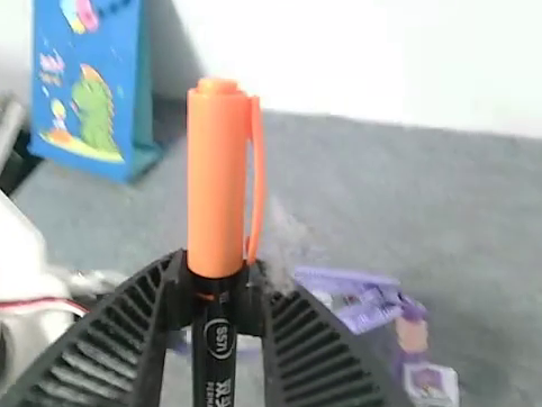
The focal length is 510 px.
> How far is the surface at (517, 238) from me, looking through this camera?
The depth is 44.0cm.
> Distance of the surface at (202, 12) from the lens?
The depth is 57.7cm.
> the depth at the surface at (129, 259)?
The camera is 55.9cm from the surface at (129, 259).
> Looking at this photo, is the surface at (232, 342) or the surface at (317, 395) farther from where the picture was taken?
The surface at (232, 342) is the farther one.
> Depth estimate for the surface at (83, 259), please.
Looks like 58.2cm.
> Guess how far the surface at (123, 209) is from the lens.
It's about 62.4cm away.
